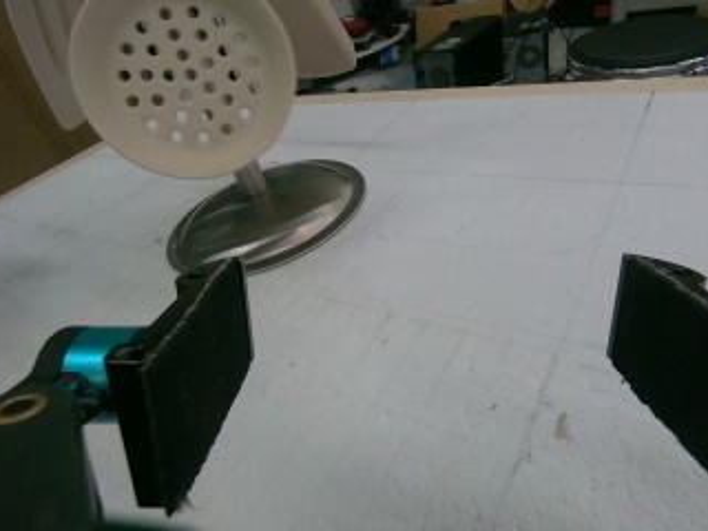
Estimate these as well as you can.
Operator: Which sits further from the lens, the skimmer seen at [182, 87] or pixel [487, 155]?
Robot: pixel [487, 155]
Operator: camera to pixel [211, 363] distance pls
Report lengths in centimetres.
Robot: 8.3 centimetres
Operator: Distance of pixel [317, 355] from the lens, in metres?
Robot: 0.226 metres
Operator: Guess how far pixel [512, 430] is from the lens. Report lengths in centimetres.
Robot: 16.9 centimetres
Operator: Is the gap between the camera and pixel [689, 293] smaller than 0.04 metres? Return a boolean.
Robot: false
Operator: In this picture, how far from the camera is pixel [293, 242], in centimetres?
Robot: 30.4 centimetres
